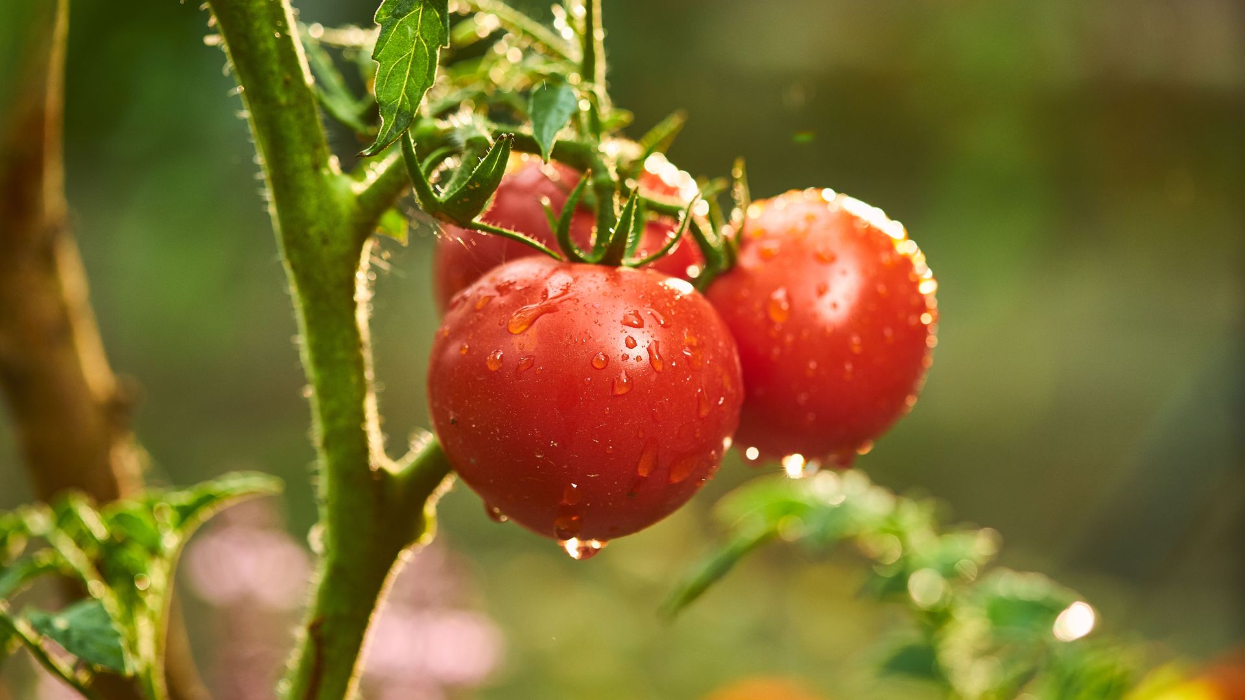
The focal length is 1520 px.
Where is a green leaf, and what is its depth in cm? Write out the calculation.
Position in the image: (208, 498)
Edge pixels: (106, 512), (280, 479)
Span in the image = √((280 - 106)² + (512 - 479)²) = 177 px
Real span ≈ 4.7 cm
Distance = focal length · real span / span in the image = 1520 · 4.7 / 177 = 40.4 cm
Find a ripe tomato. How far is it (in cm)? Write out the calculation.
Position in the image: (583, 395)
Edge pixels: (428, 370), (737, 420)
Span in the image = √((737 - 428)² + (420 - 370)²) = 313 px
Real span ≈ 6.6 cm
Distance = focal length · real span / span in the image = 1520 · 6.6 / 313 = 32.1 cm
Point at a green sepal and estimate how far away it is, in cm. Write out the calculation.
Position in the image: (478, 185)
Edge pixels: (451, 221), (513, 136)
Span in the image = √((513 - 451)² + (221 - 136)²) = 105 px
Real span ≈ 2.0 cm
Distance = focal length · real span / span in the image = 1520 · 2.0 / 105 = 29.0 cm
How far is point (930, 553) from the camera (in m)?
0.50
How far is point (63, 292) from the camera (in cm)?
47.9
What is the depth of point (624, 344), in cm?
31.7
